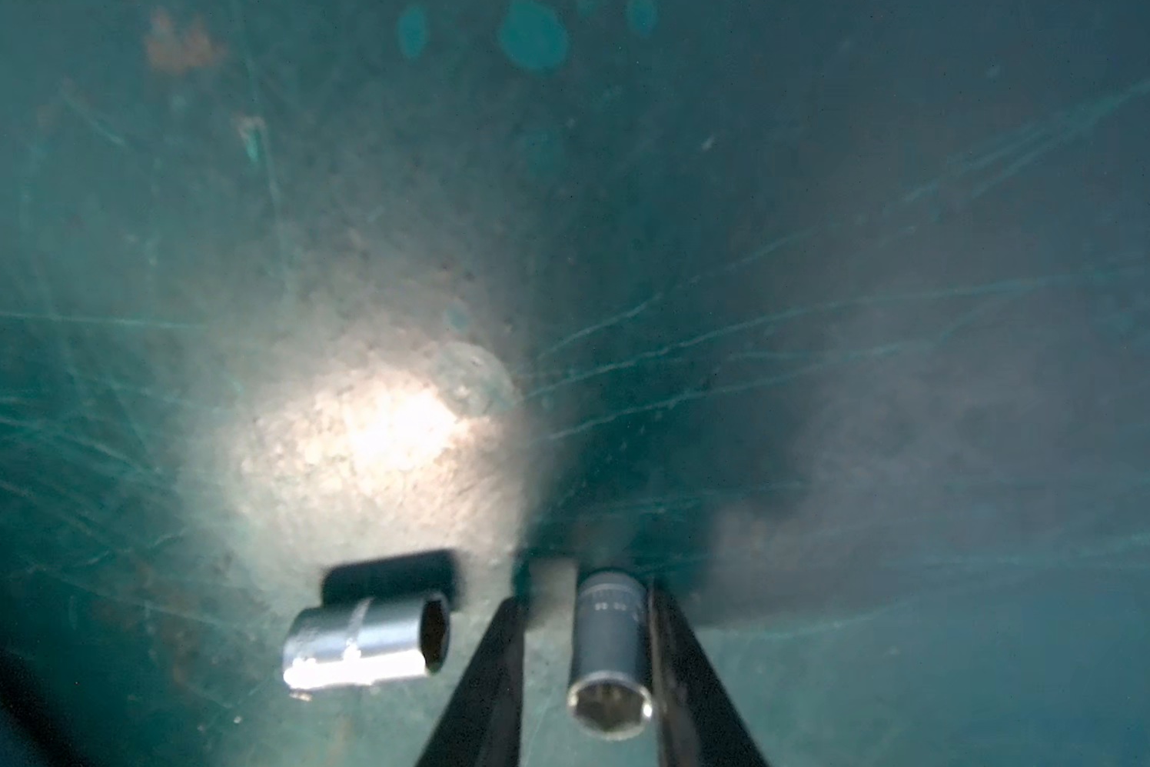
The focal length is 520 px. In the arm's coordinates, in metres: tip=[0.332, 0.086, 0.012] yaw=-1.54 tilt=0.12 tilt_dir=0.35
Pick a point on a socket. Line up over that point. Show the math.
Socket: at (610, 650)
Where the gripper would land: (601, 653)
Error right in the picture ≈ 0.001 m
Error up in the picture ≈ 0.014 m
Picture right, in the arm's axes = (cos(yaw), sin(yaw)) = (cos(-1.54), sin(-1.54)) = (0.031, -1.000)
Picture up, in the arm's axes = (-sin(yaw), cos(yaw)) = (1.000, 0.031)
Move = error right · picture right + error up · picture up = 0.001 · (0.031, -1.000) + 0.014 · (1.000, 0.031) = (0.014, -0.001) m
New position = tip + move = (0.332, 0.086) + (0.014, -0.001) = (0.346, 0.085) m
Distance to move = √(0.014² + (-0.001)²) = 0.014 m
Already lined up (within 0.02 m)? 0.014 < 0.02, so yes
